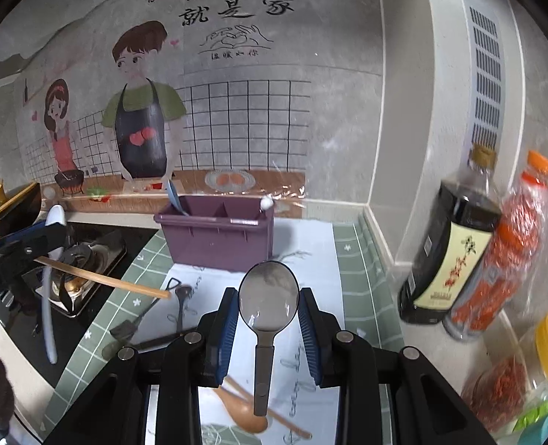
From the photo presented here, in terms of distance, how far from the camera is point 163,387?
0.047m

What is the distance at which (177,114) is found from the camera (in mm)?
428

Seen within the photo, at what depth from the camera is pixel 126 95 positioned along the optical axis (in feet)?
1.322

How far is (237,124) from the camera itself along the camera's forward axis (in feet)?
1.424

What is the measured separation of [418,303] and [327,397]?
0.178 meters

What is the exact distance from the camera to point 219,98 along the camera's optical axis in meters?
0.407

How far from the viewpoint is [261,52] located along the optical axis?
0.349 meters

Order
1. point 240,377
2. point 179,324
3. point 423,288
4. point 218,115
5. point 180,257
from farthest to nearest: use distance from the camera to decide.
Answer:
point 218,115, point 180,257, point 179,324, point 423,288, point 240,377

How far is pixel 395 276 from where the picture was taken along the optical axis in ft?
1.034

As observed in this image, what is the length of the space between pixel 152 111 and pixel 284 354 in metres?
0.546

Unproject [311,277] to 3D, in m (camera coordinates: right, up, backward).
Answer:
(0.063, -0.091, -0.371)

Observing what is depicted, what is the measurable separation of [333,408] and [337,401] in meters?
0.010

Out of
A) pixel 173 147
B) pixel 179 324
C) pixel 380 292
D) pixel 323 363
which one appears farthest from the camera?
pixel 173 147

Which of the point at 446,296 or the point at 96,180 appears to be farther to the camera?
the point at 96,180

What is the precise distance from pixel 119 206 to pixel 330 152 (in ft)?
1.929

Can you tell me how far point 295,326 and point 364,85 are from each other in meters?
0.442

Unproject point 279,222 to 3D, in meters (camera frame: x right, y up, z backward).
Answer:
(0.013, 0.001, -0.507)

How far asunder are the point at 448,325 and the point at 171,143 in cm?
65.0

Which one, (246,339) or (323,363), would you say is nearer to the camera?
(323,363)

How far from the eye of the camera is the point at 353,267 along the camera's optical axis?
38.5 centimetres

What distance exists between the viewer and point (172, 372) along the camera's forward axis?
0.054 meters

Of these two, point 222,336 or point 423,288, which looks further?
point 423,288

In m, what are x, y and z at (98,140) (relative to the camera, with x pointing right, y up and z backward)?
(-0.492, 0.242, -0.469)
